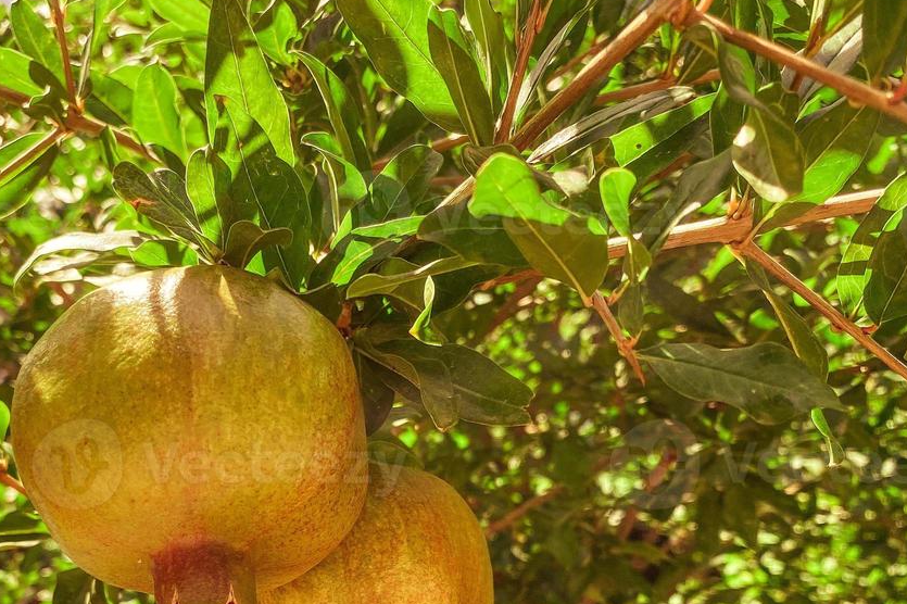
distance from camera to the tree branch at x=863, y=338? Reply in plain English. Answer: 13.3 inches, roughly.
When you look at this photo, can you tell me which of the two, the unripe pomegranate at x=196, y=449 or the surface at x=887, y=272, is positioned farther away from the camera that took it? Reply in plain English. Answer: The surface at x=887, y=272 sits farther back.
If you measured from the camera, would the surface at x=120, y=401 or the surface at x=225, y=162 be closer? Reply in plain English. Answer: the surface at x=120, y=401
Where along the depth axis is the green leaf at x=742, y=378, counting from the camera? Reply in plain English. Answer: Somewhere near 13.5 inches.
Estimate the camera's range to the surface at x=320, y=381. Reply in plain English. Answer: The camera is 11.9 inches from the surface at x=320, y=381.
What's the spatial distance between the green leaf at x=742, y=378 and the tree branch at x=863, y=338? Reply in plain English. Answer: It's about 1.2 inches.
